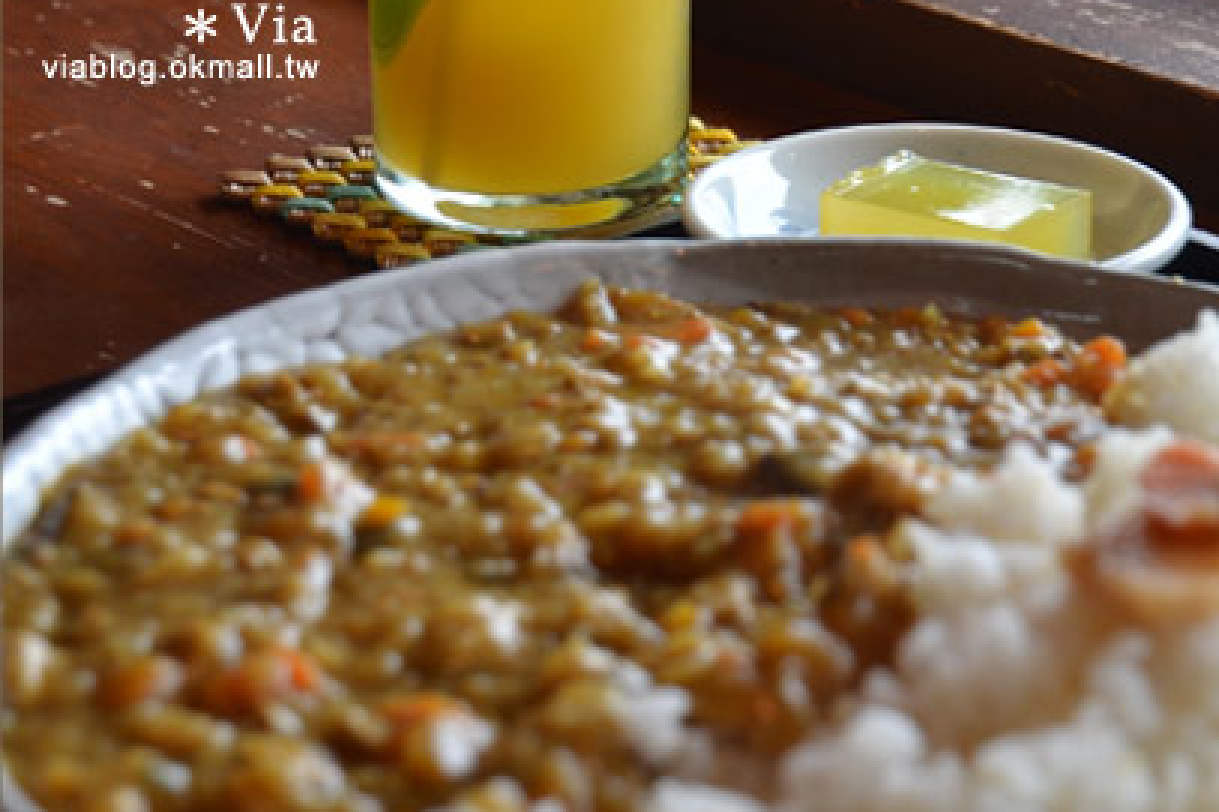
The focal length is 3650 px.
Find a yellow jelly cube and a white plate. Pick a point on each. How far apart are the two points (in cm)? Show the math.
Yellow jelly cube: at (956, 205), depth ≈ 65.5 cm
White plate: at (1007, 154), depth ≈ 69.4 cm
Difference across the image ≈ 1.4 cm
Depth difference = 69.4 - 65.5 = 3.9 cm
Straight-line distance = √(difference across the image² + depth difference²) = √(1.4² + 3.9²) = 4.1 cm
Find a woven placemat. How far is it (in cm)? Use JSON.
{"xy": [360, 211], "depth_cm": 70.6}
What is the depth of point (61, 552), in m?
0.53
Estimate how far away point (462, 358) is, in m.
0.59
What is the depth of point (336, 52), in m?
0.82
